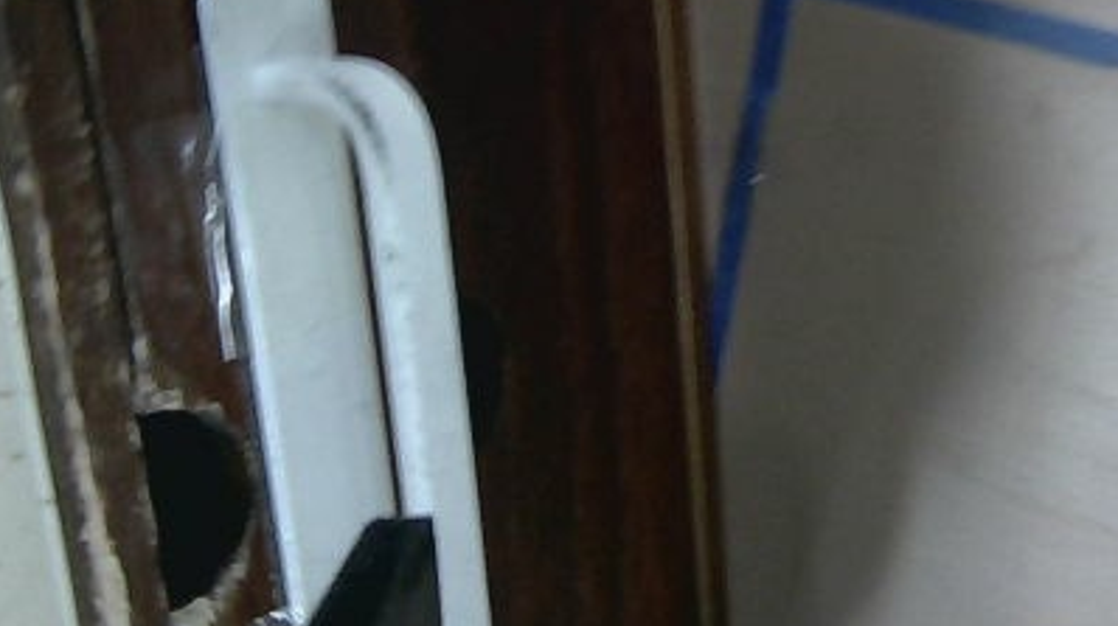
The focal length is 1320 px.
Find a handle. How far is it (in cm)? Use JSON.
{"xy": [304, 116], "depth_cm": 25.0}
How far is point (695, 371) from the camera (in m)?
0.40
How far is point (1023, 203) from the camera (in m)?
0.35
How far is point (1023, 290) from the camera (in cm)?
35.1
